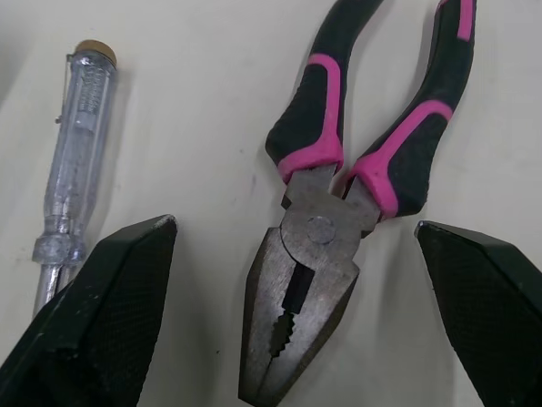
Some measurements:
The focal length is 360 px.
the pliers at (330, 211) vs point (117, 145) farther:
point (117, 145)
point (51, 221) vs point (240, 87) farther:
point (240, 87)
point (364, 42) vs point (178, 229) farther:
point (364, 42)
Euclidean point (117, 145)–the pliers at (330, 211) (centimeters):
7.1
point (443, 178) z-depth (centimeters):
11.8
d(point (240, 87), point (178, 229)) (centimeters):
5.5
